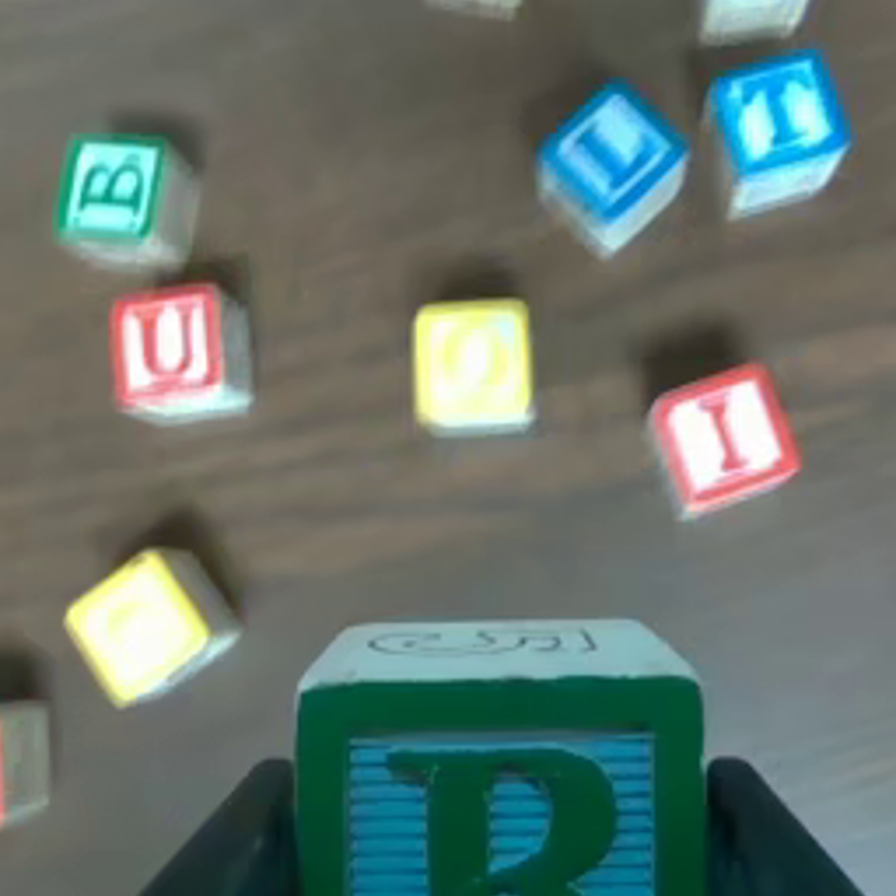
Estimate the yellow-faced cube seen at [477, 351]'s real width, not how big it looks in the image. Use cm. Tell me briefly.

Edge to edge, the yellow-faced cube seen at [477, 351] spans 3.1cm.

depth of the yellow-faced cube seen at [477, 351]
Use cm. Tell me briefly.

From the lens, the yellow-faced cube seen at [477, 351] is about 30.4cm away.

